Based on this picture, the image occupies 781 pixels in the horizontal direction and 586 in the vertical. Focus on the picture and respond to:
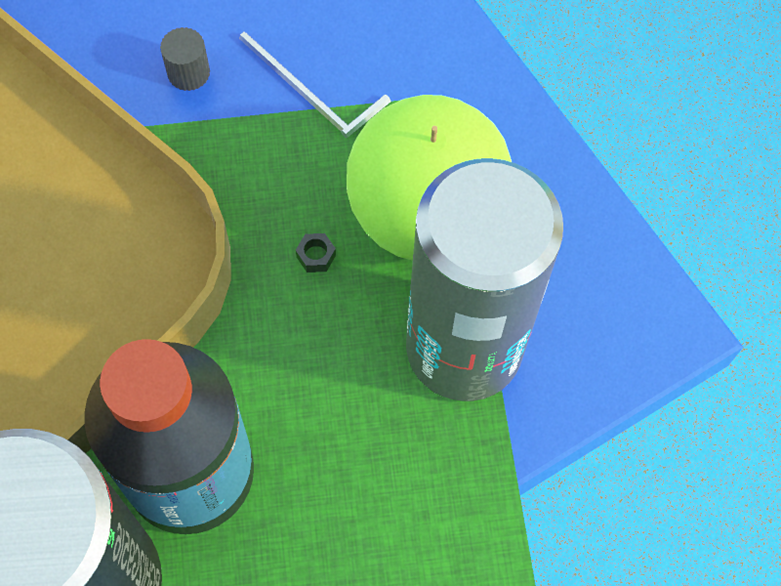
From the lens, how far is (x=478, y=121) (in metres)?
0.543

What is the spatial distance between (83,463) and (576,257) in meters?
0.264

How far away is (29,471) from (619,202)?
31.1 centimetres

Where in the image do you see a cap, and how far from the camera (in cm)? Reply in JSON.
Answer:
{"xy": [184, 59], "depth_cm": 59.9}

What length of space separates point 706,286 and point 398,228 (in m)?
1.082

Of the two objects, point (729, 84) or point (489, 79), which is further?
point (729, 84)

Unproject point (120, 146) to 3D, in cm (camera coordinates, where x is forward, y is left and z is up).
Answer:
(60.3, 13.1, 7.1)

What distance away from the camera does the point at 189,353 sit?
0.468 metres

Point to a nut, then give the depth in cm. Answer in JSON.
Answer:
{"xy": [312, 242], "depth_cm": 58.3}

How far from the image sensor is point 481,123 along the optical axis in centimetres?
54.3

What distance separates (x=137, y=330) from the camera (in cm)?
56.6

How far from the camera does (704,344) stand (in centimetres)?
57.1

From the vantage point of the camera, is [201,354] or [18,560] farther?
[201,354]

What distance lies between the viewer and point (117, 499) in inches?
17.42

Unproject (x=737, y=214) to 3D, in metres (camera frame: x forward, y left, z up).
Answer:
(1.587, -0.442, 0.100)

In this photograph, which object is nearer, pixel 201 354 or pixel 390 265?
pixel 201 354

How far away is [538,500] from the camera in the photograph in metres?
1.438

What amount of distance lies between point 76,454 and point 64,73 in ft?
0.783

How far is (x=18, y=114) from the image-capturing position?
0.608m
